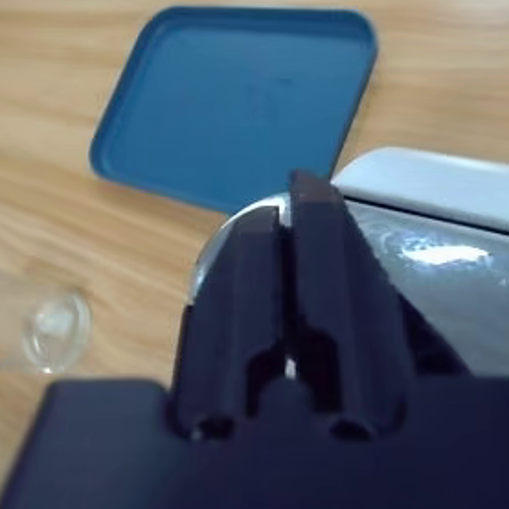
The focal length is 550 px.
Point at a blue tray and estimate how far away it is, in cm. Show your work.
Pixel: (230, 98)
Edges: (203, 205), (260, 9)
Size in the image = √((260 − 203)² + (205 − 9)²) = 204 px
Physical size ≈ 15.7 cm
Distance from the camera = focal length × physical size / size in the image = 550 × 15.7 / 204 = 42.3 cm
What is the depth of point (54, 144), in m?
0.489
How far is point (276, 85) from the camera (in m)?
0.392
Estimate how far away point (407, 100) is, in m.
0.346
